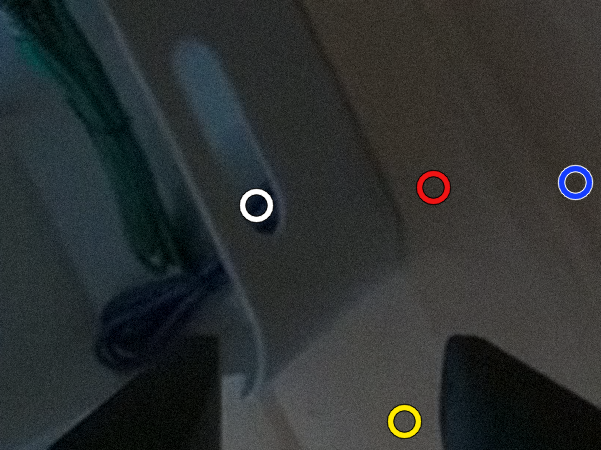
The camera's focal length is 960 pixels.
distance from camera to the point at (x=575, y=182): 10.7 inches
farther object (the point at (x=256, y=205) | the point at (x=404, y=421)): the point at (x=404, y=421)
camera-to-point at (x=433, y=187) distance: 11.9 inches
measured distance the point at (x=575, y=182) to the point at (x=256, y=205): 3.6 inches
